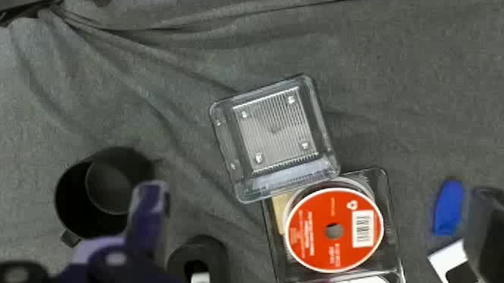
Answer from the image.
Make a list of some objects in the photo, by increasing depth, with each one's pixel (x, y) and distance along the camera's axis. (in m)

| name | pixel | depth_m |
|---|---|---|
| clear plastic container | [274, 139] | 0.590 |
| blue plastic object | [448, 209] | 0.608 |
| black plastic object | [93, 196] | 0.623 |

